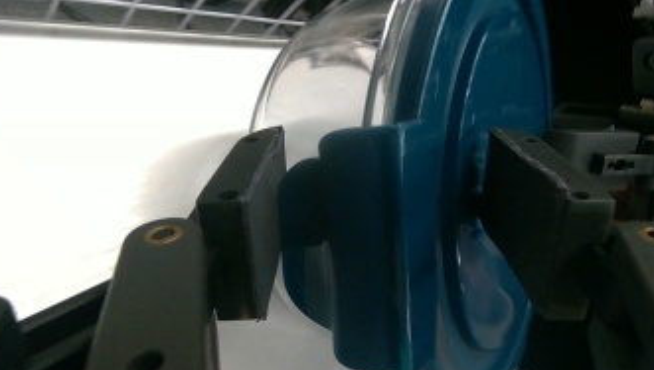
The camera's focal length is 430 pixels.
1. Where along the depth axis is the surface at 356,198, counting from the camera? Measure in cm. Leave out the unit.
9.3
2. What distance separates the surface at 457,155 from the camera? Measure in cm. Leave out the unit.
10.7
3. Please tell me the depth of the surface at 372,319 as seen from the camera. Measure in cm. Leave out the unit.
9.9
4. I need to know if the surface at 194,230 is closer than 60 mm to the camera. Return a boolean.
False
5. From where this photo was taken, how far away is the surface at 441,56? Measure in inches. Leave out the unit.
3.9
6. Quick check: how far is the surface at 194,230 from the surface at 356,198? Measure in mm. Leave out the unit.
34
